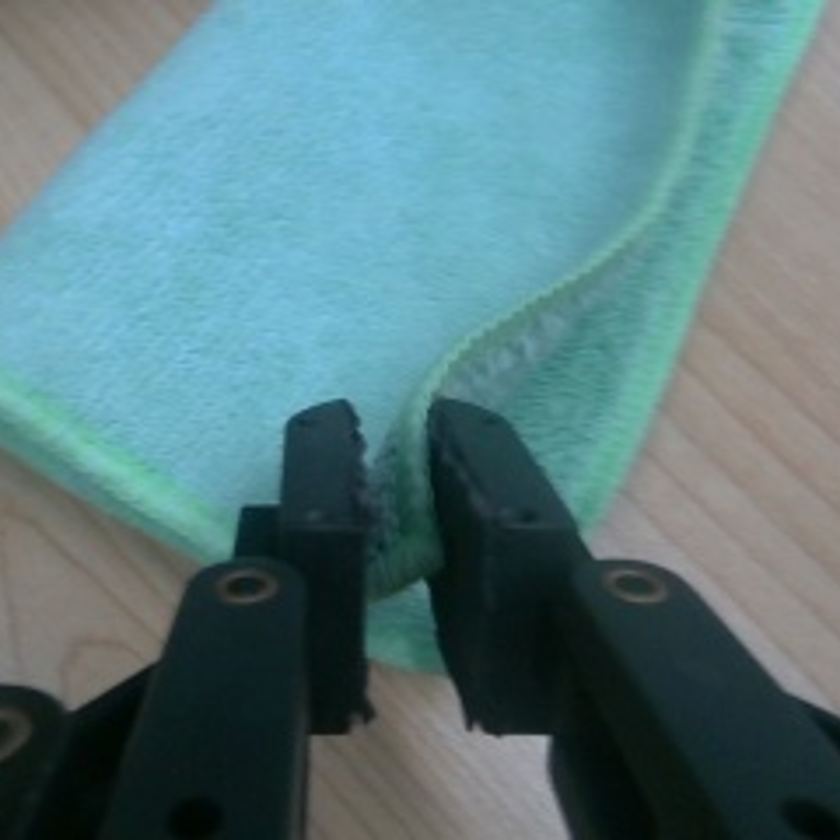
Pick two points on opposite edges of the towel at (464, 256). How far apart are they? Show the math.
Physical span ~ 12.8 cm
Endpoints: (145, 84), (671, 369)
Span in the image = sqrt((671 - 145)**2 + (369 - 84)**2) = 598 px
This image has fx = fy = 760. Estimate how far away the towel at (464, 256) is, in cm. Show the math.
Depth = focal length * physical span / span in the image = 760 * 12.8 / 598 = 16.3 cm
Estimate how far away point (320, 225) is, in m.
0.157
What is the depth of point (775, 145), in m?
0.172
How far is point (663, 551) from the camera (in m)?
0.134
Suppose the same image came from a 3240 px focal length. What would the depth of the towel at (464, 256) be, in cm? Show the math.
Depth = focal length * physical span / span in the image = 3240 * 12.8 / 598 = 69.4 cm
